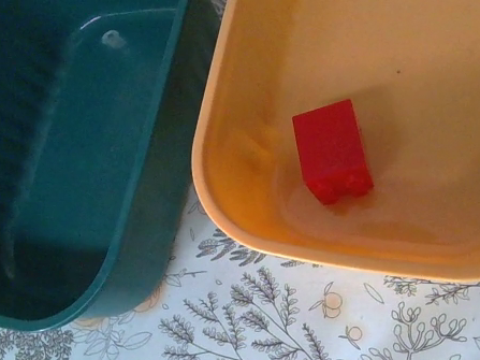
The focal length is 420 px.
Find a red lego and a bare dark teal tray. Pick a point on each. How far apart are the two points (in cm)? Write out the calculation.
Red lego: at (328, 131), depth: about 21.1 cm
Bare dark teal tray: at (64, 126), depth: about 31.1 cm
Gap in the image plane: about 18.6 cm
Depth gap = 31.1 - 21.1 = 10.0 cm
Straight-line distance = sqrt(gap in the image plane^2 + depth gap^2) = sqrt(18.6^2 + 10.0^2) = 21.1 cm
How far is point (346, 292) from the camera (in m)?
0.224
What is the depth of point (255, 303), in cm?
23.8
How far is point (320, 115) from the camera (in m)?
0.214
